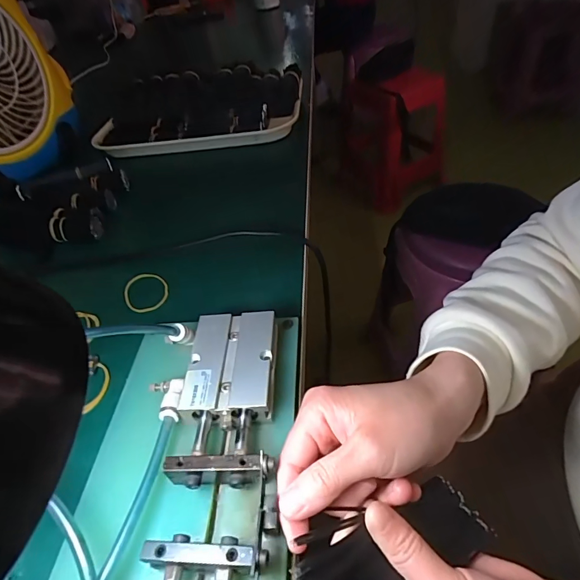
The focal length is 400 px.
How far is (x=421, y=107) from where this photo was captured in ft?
4.757

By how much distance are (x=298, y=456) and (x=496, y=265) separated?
221mm

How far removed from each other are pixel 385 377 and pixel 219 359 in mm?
775

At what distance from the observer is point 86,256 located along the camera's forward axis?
403 mm

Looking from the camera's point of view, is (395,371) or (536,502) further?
(395,371)

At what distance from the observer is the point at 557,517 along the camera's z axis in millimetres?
424

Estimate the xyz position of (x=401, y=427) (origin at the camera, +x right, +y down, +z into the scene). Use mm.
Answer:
(56, 69, 199)

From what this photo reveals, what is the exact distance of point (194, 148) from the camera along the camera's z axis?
549 millimetres

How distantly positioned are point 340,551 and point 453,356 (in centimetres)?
12.5

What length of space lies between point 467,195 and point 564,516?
542 millimetres

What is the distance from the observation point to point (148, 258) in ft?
1.264

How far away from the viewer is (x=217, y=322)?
28.3 cm

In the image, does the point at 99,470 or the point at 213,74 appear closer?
the point at 99,470

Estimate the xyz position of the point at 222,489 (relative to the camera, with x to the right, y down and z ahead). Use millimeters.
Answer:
(-38, 112, 223)

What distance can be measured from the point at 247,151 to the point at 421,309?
0.507 meters

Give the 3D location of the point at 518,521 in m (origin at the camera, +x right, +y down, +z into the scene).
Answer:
(0.249, 0.252, 0.434)

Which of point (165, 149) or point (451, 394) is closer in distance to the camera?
point (451, 394)

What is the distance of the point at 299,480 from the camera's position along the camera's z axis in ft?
0.650

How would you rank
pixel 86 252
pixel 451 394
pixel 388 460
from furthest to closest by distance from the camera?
pixel 86 252, pixel 451 394, pixel 388 460

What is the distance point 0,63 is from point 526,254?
612mm

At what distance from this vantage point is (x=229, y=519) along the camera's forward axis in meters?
0.212

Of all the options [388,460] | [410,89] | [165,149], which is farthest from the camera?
[410,89]

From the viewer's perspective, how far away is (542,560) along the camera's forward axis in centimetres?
40.8
